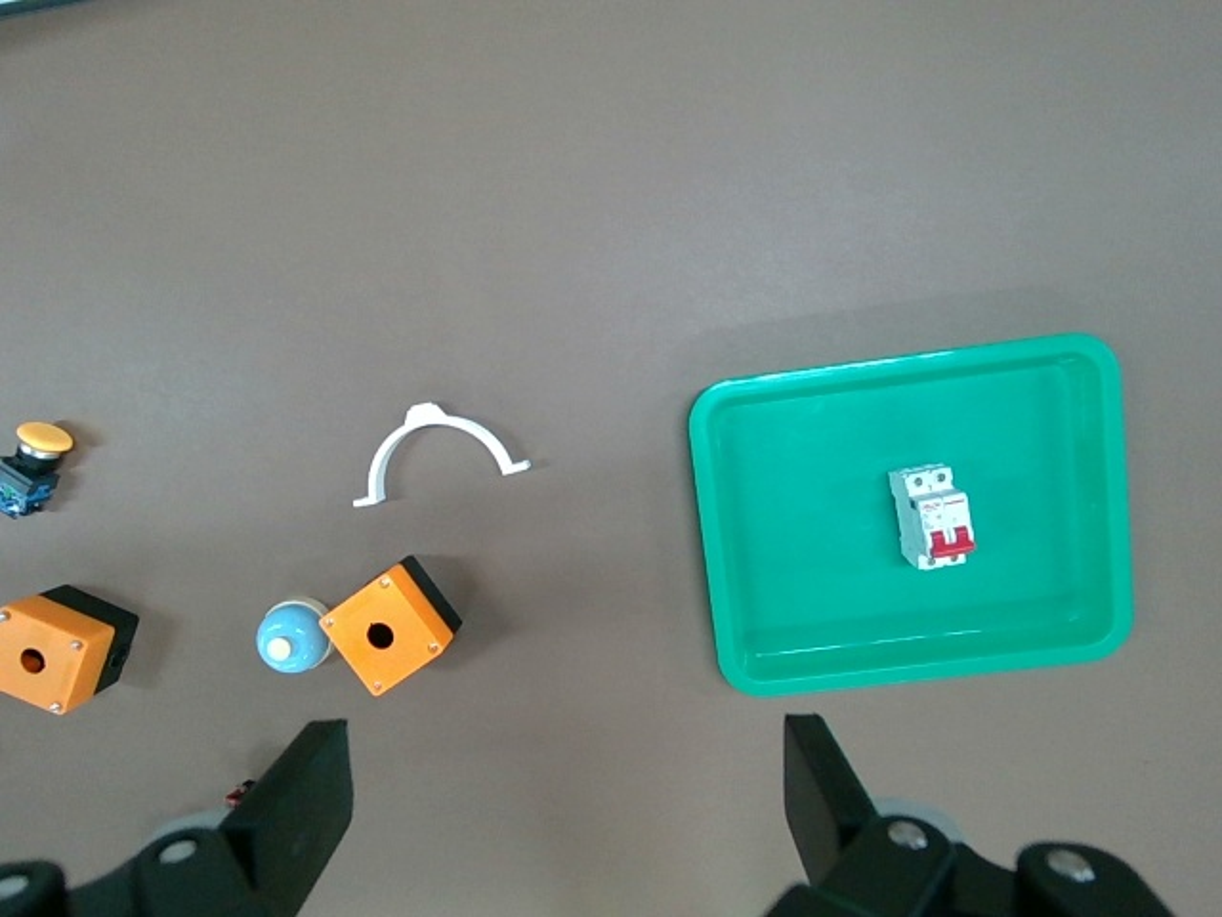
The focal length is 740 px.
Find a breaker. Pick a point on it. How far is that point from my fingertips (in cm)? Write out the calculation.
Where the fingertips would meet: pixel (566, 730), depth: about 16.4 cm
Breaker: pixel (930, 507), depth: about 54.4 cm
Ahead = object depth - fingertip depth = 54.4 - 16.4 = 38.0 cm
Right of the fingertips: about 24.4 cm
Down from the fingertips: about -2.6 cm
Straight-line distance = sqrt(ahead^2 + right^2 + down^2) = sqrt(38.0^2 + 24.4^2 + (-2.6)^2) = 45.2 cm
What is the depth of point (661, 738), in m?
0.647
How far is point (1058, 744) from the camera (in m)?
0.626
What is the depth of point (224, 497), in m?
0.641
